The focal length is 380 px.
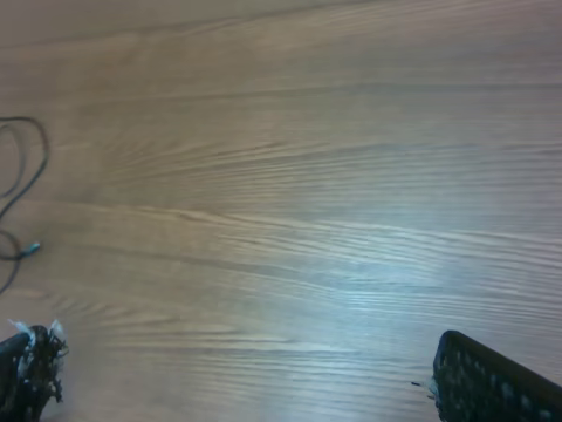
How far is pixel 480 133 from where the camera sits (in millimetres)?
521

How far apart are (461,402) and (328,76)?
579 millimetres

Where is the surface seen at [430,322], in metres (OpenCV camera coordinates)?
(0.177, 0.134, 0.468)

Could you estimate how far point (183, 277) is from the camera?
56.7 centimetres

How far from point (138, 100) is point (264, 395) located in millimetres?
553

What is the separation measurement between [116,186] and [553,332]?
65.0cm

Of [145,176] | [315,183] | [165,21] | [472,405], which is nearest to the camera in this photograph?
[472,405]

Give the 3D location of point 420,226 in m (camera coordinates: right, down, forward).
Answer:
(0.179, 0.020, 0.504)

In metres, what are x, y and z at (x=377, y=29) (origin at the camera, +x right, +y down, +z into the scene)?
(0.151, -0.286, 0.609)

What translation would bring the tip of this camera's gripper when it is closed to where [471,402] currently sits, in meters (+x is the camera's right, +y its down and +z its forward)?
(0.049, 0.007, -0.009)

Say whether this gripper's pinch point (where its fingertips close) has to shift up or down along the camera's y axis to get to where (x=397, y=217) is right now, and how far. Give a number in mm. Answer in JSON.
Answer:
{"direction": "up", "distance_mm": 26}

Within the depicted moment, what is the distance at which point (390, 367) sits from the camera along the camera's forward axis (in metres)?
0.465

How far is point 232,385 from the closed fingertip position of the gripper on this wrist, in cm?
45.8

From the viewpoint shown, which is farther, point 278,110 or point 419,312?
point 278,110

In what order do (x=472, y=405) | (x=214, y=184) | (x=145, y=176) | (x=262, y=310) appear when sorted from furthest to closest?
(x=145, y=176), (x=214, y=184), (x=262, y=310), (x=472, y=405)

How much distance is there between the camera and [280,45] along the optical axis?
25.55 inches

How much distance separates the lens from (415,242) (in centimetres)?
50.0

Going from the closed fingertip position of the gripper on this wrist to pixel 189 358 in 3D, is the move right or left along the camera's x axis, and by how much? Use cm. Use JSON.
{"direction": "left", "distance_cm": 12.3}

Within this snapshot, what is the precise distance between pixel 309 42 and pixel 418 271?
404 mm

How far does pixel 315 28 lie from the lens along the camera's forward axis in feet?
2.102

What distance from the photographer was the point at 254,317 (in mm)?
522

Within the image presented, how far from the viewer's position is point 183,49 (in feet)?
2.319

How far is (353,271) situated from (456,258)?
4.91 inches

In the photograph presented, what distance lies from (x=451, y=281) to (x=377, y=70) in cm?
32.4

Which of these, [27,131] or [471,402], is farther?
[27,131]

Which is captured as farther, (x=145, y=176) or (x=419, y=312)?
(x=145, y=176)

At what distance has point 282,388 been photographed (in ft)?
1.598
